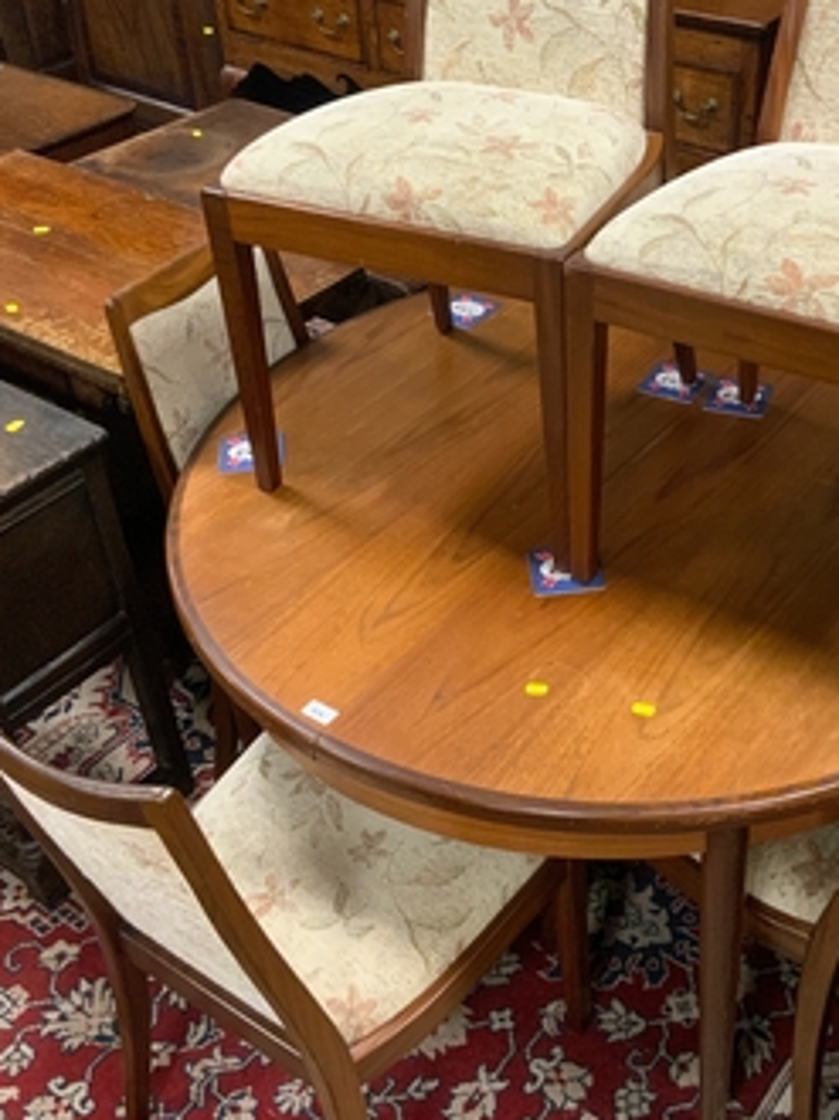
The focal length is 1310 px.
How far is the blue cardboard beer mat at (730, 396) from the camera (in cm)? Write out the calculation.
Endpoints: (704, 395), (768, 405)
Physical size ≈ 8.9 cm
Size in the image = sqrt((768 - 704)^2 + (405 - 395)^2) = 65 px
Distance = focal length * physical size / size in the image = 1310 * 8.9 / 65 = 179.4 cm
